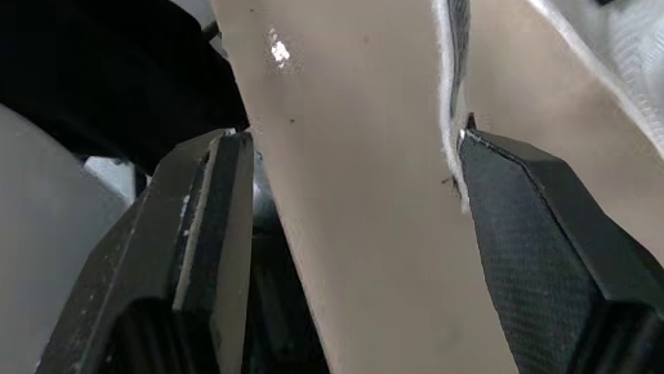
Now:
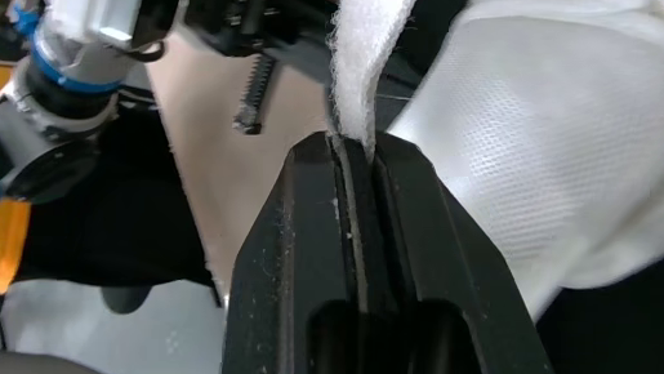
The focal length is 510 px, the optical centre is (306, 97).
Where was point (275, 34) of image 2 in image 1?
out of view
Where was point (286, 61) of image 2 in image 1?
out of view
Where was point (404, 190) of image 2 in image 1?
on the gripper
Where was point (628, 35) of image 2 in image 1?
out of view
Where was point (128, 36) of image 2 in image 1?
out of view
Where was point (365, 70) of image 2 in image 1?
moved
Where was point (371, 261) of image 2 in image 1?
on the gripper
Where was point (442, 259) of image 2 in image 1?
on the gripper
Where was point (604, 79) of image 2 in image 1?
out of view
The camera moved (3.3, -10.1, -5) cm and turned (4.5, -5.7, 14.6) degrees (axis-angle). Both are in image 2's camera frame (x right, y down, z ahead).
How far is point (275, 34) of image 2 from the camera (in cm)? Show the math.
Match in image 1: out of view, so can't triangulate
Estimated depth ~ 21.6 cm
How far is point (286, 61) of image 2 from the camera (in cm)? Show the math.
Match in image 1: out of view, so can't triangulate
Estimated depth ~ 22.0 cm
